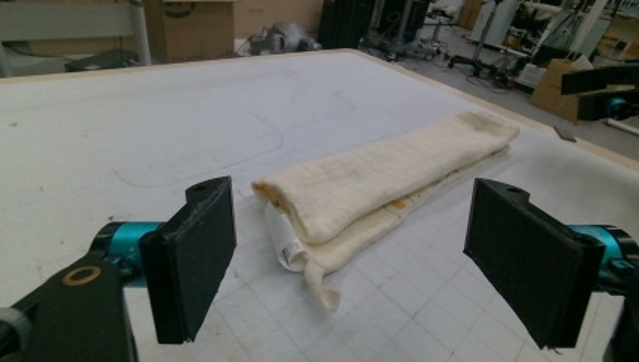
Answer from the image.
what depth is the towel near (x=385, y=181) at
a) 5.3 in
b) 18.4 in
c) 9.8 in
c
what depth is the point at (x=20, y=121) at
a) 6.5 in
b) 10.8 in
b
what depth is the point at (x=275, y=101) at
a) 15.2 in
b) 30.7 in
a
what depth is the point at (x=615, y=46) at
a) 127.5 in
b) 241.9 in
a
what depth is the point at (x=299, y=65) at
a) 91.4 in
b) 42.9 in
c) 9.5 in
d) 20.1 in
d
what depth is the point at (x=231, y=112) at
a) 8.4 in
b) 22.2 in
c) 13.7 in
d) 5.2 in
c
